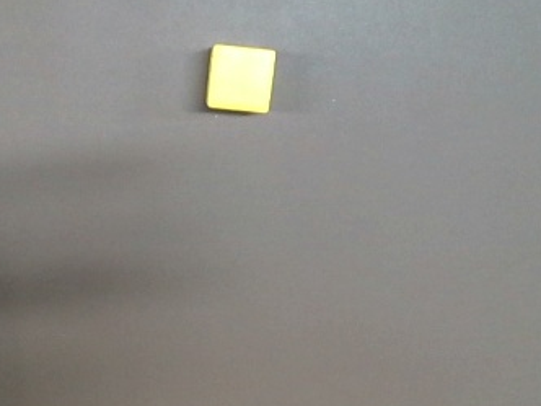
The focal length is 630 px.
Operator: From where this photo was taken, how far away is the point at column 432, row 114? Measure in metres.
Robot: 0.589 metres
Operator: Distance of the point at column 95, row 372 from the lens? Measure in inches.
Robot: 23.7 inches
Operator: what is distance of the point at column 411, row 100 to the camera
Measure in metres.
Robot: 0.584 metres
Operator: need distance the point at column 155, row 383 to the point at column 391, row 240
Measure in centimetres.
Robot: 26.9 centimetres
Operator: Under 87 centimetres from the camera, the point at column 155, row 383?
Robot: yes
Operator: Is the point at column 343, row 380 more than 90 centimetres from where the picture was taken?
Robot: no
